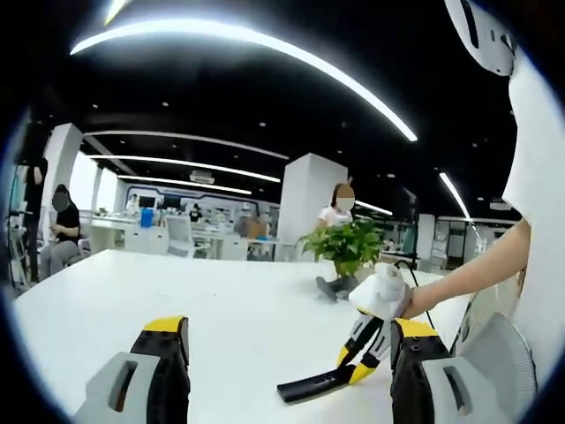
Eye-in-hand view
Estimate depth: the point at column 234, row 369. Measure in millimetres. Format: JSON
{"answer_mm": 241}
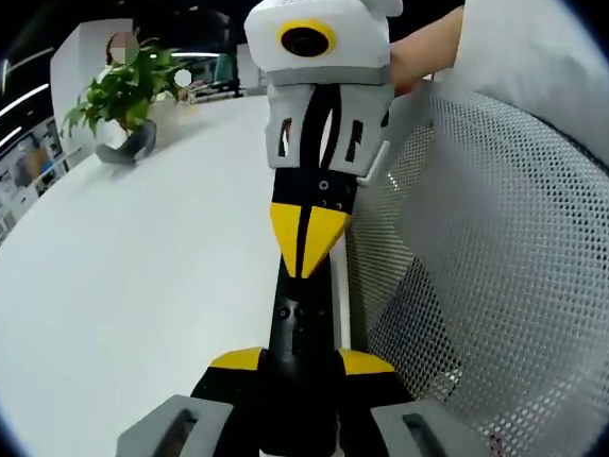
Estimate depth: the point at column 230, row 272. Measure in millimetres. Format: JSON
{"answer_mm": 172}
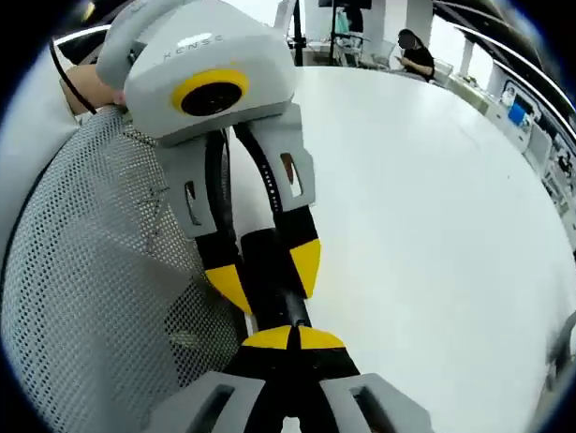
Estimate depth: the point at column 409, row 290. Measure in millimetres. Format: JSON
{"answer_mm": 142}
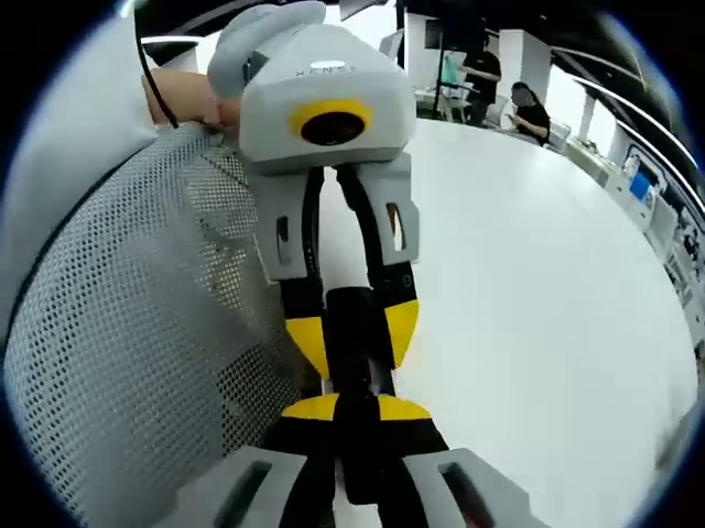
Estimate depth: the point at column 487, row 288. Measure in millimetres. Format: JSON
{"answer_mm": 192}
